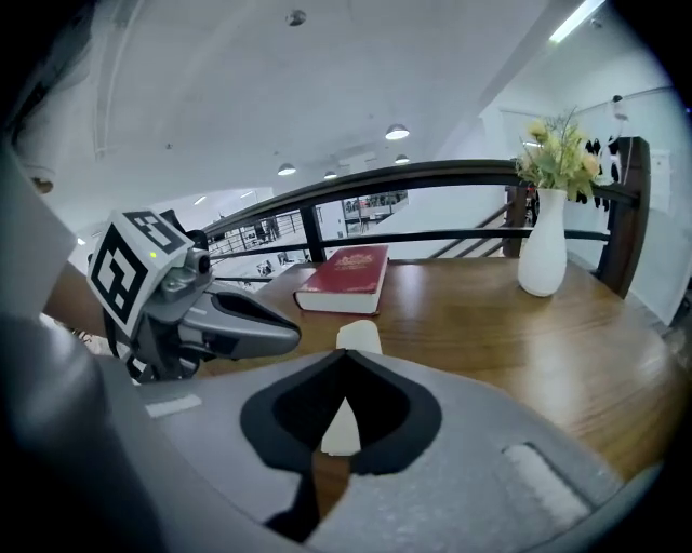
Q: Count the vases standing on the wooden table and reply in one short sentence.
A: There is one vase on the table.
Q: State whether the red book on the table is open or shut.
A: The red book is shut.
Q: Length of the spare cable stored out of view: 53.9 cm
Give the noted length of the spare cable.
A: 53.9 cm
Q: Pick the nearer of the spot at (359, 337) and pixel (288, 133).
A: The spot at (359, 337).
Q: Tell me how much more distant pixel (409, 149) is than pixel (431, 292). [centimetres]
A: About 357.0 cm.
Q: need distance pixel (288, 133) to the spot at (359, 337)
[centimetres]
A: About 474.2 cm.
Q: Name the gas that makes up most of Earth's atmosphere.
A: Nitrogen
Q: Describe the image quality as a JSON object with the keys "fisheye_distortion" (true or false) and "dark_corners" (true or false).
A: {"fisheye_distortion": true, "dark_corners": true}
